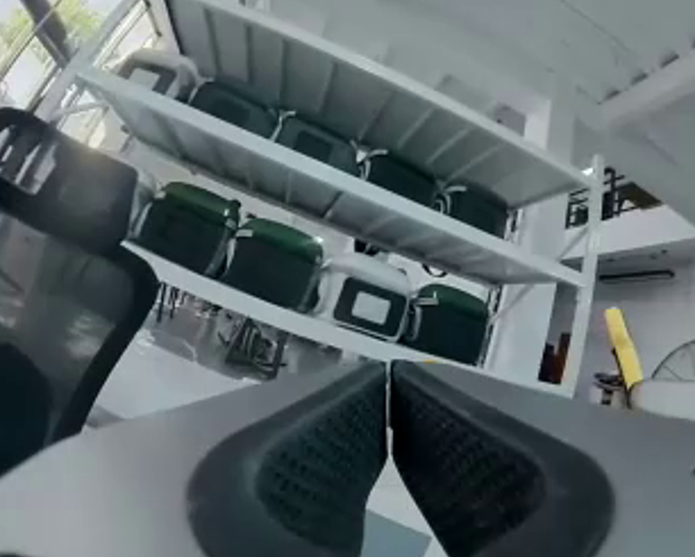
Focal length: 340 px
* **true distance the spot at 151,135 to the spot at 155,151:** 16 centimeters
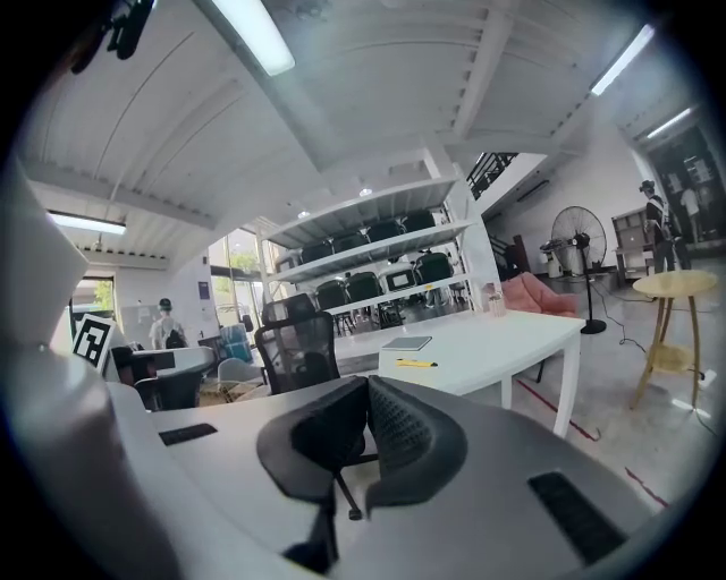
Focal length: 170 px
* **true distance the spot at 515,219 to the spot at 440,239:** 465 centimeters
